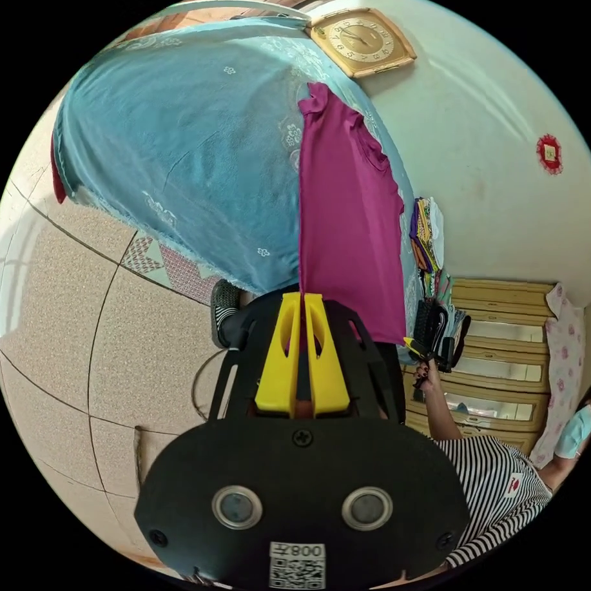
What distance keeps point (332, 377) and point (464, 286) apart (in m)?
2.361

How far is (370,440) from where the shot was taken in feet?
0.140

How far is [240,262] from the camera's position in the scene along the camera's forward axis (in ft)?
1.249

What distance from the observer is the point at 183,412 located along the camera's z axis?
0.661m

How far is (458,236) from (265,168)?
172.1cm

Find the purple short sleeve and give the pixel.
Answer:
[349, 218]

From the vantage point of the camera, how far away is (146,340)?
570mm

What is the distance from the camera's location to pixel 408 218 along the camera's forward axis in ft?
2.914

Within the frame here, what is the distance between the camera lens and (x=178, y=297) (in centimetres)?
65.9

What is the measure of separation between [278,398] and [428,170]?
1394 mm

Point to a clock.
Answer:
(361, 41)

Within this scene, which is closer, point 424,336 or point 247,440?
point 247,440

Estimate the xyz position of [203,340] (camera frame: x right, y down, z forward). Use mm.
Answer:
(-410, 197, 736)

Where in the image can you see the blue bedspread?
[184, 154]

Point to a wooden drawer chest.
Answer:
[499, 360]

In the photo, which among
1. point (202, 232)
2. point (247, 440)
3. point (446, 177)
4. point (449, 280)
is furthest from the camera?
point (449, 280)

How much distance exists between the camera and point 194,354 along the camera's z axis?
0.707 meters

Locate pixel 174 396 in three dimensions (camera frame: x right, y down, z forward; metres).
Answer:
(-0.556, 0.452, 0.641)

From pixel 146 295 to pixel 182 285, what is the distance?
0.511ft

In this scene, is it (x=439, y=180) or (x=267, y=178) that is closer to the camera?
(x=267, y=178)

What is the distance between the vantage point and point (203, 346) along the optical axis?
73.4 cm
